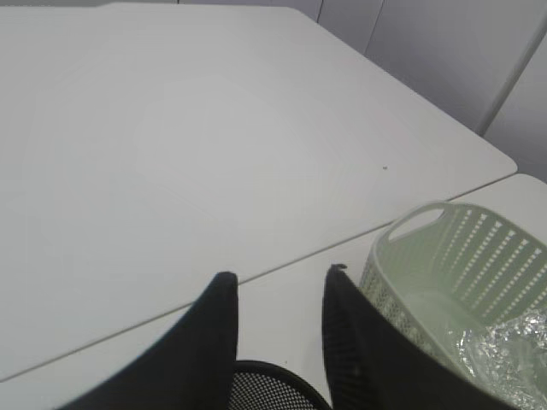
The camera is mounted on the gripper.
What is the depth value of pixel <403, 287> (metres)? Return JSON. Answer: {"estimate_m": 0.365}
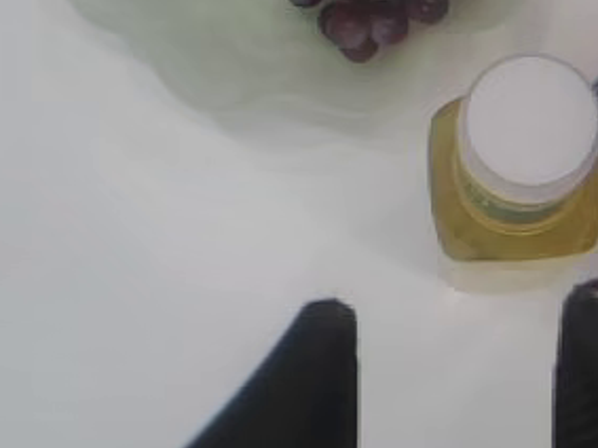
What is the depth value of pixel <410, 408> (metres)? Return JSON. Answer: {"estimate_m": 0.472}
